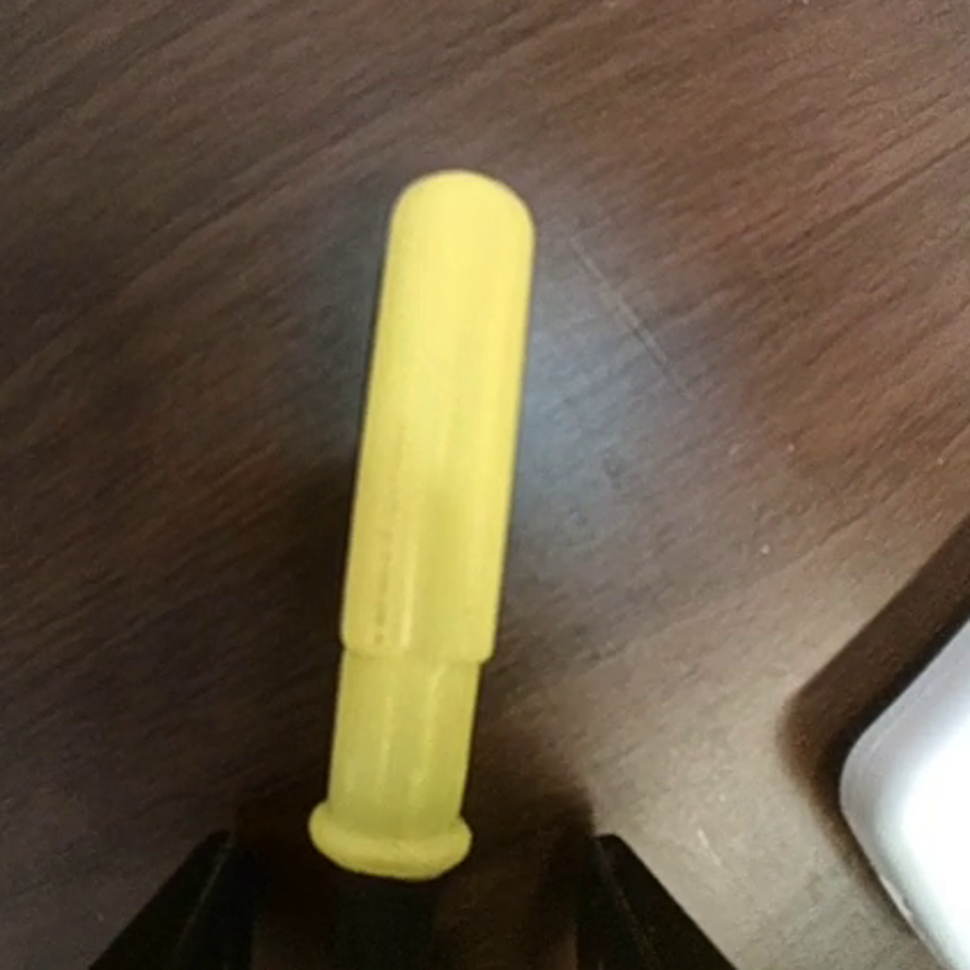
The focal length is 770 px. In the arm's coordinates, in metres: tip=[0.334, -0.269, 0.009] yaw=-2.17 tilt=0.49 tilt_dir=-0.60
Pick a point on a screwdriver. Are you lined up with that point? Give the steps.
Screwdriver: pixel (435, 476)
Spot straight below the gripper: (413, 872)
Gap right in the image ≈ 0.002 m
Gap up in the image ≈ 0.051 m
Image right, in the arm's axes = (cos(yaw), sin(yaw)) = (cos(-2.17), sin(-2.17)) = (-0.564, -0.826)
Image up, in the arm's axes = (-sin(yaw), cos(yaw)) = (0.826, -0.564)
Move = gap right × image right + gap up × image up = 0.002 × (-0.564, -0.826) + 0.051 × (0.826, -0.564) = (0.041, -0.030) m
New position = tip + move = (0.334, -0.269) + (0.041, -0.030) = (0.375, -0.299) m
Length of the move = √(0.041² + (-0.030)²) = 0.051 m
Lined up (within 0.02 m)? 0.051 ≥ 0.02, so no
